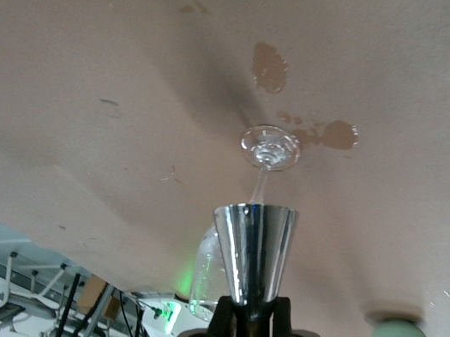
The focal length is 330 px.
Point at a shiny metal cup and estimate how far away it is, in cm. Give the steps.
Pixel: (255, 231)
Edges: (255, 204), (255, 321)
Apparent size = 321 - 204 = 117 px
Physical size ~ 4.8 cm
Depth = focal length * physical size / apparent size = 330 * 4.8 / 117 = 13.5 cm
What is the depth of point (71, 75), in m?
0.345
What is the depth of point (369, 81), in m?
0.292
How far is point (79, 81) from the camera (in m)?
0.351
